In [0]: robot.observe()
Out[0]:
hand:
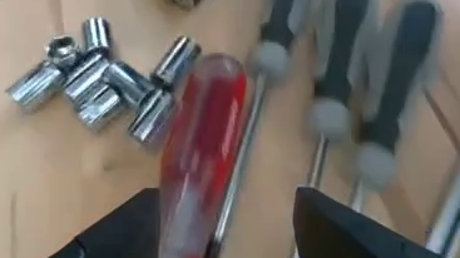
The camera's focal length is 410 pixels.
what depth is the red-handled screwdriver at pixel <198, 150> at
I'd say 17.3 cm.
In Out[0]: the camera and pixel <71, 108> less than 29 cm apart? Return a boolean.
True
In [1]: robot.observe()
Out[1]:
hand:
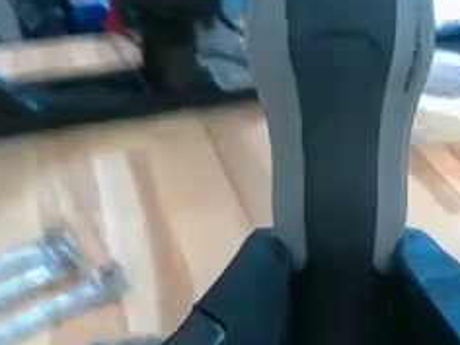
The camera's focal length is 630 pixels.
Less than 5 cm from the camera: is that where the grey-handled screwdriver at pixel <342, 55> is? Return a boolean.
False
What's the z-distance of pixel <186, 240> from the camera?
Around 44.6 cm.
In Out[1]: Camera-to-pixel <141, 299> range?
Estimated at 40.4 cm.
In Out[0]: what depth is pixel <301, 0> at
Depth: 21.5 cm.
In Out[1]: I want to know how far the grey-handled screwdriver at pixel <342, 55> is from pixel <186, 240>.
That's roughly 36.7 cm.
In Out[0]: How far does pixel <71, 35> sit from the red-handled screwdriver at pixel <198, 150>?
Best guess: 11.4 cm.
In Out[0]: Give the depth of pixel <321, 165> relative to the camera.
Its depth is about 19.1 cm.
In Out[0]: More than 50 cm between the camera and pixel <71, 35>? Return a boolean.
False
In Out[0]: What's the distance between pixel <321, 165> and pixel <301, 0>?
I get 8.7 cm.
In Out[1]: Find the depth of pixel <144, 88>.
Maybe 58.5 cm.
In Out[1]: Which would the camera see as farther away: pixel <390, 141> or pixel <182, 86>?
The farther one is pixel <182, 86>.
